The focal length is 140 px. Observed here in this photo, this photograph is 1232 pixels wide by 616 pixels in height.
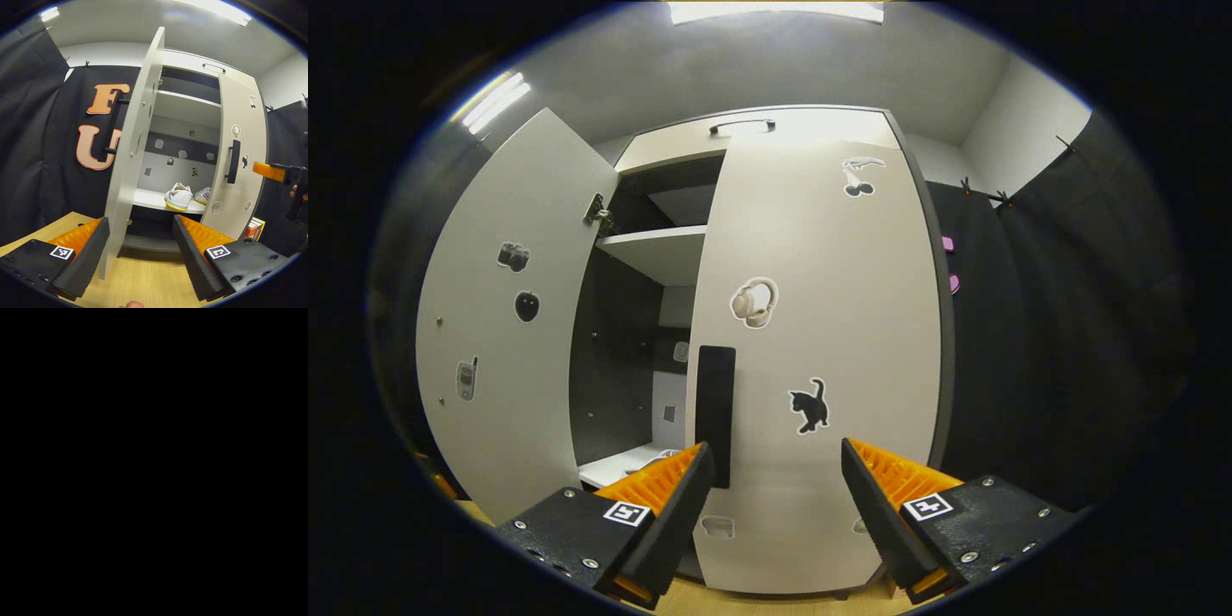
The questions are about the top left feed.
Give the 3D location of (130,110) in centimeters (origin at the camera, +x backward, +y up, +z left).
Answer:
(-18.9, 7.2, 3.4)

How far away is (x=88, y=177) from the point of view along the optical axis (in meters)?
0.85

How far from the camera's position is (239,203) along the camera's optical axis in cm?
40.0

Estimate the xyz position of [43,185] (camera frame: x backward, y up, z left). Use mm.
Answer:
(-695, -251, 754)

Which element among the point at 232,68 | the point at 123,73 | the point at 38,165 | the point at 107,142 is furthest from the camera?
the point at 123,73

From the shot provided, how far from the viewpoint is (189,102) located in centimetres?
53.1

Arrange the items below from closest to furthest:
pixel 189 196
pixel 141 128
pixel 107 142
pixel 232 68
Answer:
1. pixel 107 142
2. pixel 141 128
3. pixel 189 196
4. pixel 232 68

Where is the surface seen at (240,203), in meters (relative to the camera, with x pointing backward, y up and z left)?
(-0.400, -0.201, -0.322)

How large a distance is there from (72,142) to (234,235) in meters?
1.12

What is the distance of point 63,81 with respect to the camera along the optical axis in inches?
31.80

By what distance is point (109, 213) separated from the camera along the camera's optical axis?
0.17 m

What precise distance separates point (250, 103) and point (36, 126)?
1.19 metres

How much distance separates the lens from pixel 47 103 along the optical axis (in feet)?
2.22

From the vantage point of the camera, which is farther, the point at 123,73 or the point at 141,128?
the point at 123,73

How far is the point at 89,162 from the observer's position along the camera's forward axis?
84.3cm

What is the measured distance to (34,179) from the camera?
2.033 ft

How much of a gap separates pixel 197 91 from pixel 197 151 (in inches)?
15.18

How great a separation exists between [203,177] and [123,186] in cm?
64.1

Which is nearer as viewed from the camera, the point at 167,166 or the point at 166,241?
the point at 166,241

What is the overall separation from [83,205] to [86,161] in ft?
1.24

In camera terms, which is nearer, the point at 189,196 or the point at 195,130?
the point at 189,196

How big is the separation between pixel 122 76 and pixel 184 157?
88.5cm

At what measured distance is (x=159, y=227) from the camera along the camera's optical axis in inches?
24.01
